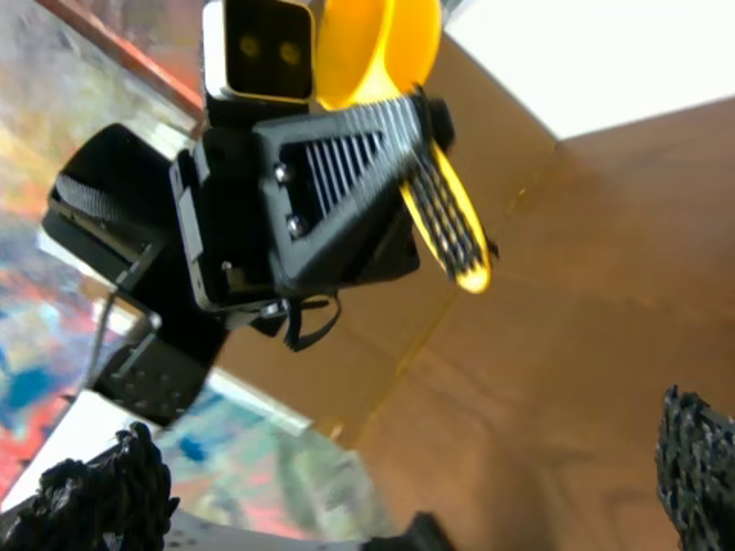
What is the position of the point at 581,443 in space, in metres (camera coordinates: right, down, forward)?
(0.239, 0.188, 0.543)

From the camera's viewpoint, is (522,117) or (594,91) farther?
(522,117)

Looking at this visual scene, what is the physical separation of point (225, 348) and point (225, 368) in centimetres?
4.0

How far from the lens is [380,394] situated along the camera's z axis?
1024 millimetres

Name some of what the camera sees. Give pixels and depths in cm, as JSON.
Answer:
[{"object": "scoop", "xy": [374, 63], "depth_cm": 16.5}]

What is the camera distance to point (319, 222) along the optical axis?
0.582ft

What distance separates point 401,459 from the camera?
2.711ft

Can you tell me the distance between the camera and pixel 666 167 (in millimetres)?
695

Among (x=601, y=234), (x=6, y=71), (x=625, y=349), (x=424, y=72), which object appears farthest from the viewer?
(x=6, y=71)

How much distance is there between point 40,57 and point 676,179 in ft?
3.319

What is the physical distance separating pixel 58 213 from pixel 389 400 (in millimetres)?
814

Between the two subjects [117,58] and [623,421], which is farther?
[117,58]

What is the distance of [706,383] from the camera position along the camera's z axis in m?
0.459

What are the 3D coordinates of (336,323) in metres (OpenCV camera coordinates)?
(-0.060, 0.095, 0.988)

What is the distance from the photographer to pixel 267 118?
0.213m

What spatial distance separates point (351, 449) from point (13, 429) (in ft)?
1.996

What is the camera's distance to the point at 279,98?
0.210 metres

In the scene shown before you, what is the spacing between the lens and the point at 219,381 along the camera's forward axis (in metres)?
0.958
